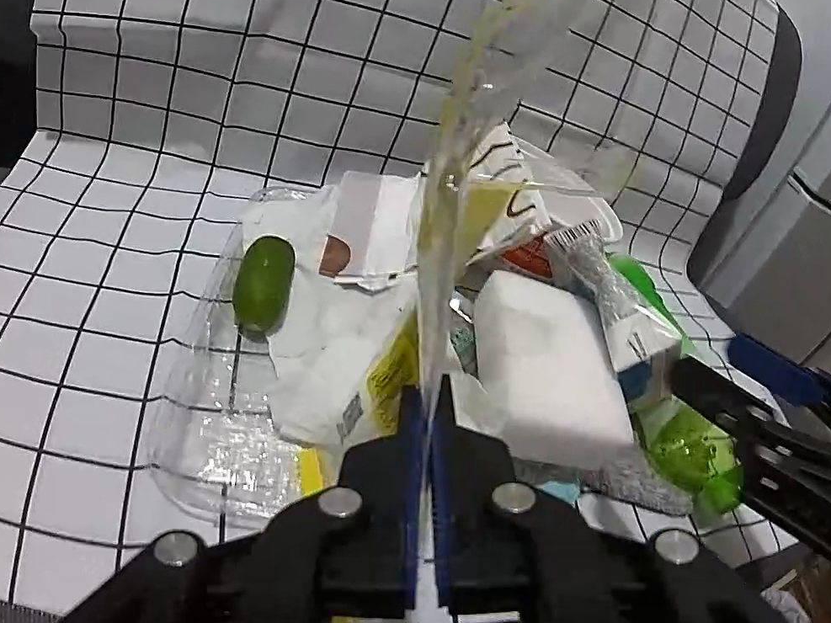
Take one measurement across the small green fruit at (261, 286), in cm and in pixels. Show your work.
Physical span ≈ 3.1 cm
Endpoints: (234, 281), (289, 292)
Span in pixels = √((289 - 234)² + (292 - 281)²) = 56 px
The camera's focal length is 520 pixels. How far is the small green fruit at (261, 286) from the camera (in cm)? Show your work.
Depth = focal length × physical span / span in pixels = 520 × 3.1 / 56 = 28.8 cm
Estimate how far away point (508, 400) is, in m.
0.214
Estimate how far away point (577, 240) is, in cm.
29.7
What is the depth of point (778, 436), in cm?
14.5
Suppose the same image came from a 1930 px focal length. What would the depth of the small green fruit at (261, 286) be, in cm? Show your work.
Depth = focal length × physical span / span in pixels = 1930 × 3.1 / 56 = 106.8 cm
